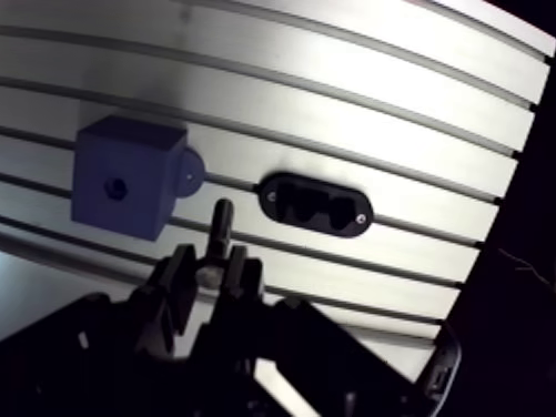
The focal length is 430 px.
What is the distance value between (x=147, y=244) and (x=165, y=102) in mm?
141

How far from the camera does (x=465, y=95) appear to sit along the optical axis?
13.44 inches

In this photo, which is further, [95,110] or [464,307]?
[464,307]

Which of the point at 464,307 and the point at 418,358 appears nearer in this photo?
the point at 418,358

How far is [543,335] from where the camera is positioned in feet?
5.532

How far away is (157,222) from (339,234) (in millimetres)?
159

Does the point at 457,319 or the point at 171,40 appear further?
the point at 457,319

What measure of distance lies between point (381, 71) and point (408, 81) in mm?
26

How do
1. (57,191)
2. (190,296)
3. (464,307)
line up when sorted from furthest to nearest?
(464,307)
(57,191)
(190,296)

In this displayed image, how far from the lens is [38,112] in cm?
34.7

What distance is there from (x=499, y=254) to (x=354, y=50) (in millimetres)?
1470

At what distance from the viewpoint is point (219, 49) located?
1.083 feet

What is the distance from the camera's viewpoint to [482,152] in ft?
1.187

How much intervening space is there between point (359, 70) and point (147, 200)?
0.651ft

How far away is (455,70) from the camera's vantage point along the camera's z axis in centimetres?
34.1

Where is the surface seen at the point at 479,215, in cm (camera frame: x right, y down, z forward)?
(19.8, 0.6, 38.5)

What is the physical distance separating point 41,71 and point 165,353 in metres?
0.322

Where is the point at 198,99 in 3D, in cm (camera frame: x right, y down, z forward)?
(-6.7, -9.2, 34.6)

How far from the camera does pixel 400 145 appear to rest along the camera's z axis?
0.360 metres

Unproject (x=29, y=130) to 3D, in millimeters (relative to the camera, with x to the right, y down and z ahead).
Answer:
(-238, -76, 353)

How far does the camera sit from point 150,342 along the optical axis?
0.374ft

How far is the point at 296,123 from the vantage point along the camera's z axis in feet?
1.160

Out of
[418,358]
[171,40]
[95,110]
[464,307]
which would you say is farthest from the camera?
[464,307]
